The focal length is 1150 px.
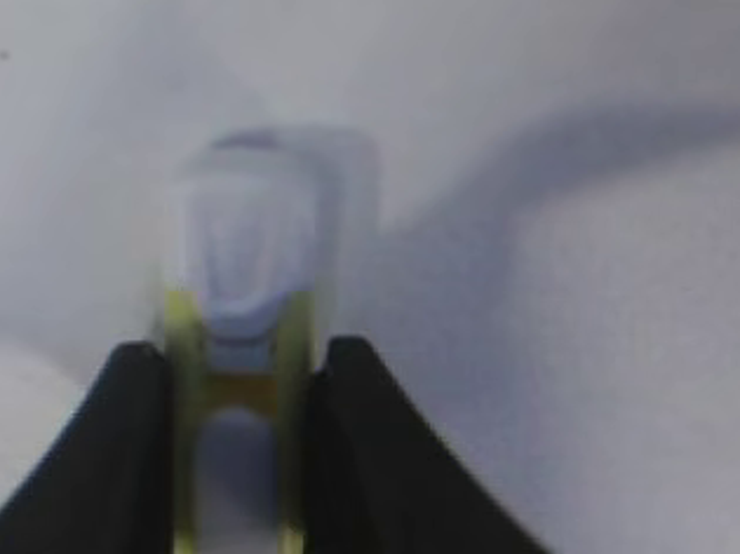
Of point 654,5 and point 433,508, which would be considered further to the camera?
point 654,5

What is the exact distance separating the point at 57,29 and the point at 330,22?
0.03 meters

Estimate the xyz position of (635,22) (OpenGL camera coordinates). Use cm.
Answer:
(2.6, 2.5, -11.4)

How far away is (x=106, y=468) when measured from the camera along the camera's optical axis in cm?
9.1

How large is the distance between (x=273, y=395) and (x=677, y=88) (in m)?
0.05

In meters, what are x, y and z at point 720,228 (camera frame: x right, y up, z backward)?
(0.035, 0.005, -0.123)

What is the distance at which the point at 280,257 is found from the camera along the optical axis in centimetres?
11.4

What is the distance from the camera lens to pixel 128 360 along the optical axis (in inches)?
4.38

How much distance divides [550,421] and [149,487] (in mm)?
53

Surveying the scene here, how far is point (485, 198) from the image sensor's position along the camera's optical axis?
121 millimetres

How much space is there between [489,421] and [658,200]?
0.099ft

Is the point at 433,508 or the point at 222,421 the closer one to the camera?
the point at 433,508

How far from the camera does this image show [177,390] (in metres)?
0.12

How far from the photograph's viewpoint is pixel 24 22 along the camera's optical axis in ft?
0.36

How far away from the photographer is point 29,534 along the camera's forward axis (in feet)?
0.27

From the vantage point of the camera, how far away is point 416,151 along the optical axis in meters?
0.12

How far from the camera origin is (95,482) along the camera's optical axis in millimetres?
89

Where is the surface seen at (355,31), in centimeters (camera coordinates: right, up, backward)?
(-0.1, 2.4, -11.2)

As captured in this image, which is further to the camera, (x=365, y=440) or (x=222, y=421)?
(x=222, y=421)

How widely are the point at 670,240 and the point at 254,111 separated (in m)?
0.04
